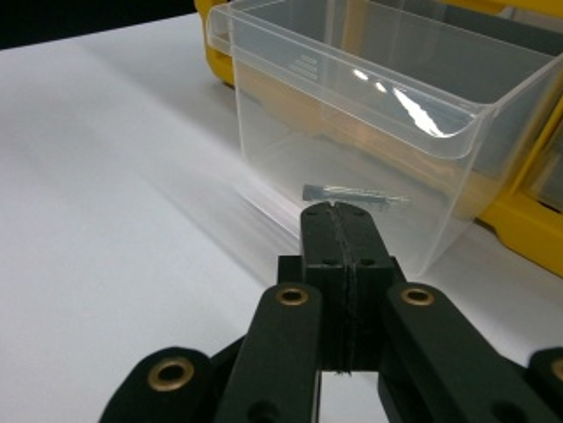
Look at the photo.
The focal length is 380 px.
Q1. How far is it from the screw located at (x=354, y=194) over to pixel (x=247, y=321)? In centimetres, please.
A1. roughly 7.2 cm

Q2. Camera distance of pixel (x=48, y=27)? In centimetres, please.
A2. roughly 41.6 cm

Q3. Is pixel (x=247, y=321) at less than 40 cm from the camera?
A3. yep

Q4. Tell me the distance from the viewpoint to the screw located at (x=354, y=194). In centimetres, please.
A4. roughly 15.7 cm

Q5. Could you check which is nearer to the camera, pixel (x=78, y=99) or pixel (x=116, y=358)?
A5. pixel (x=116, y=358)

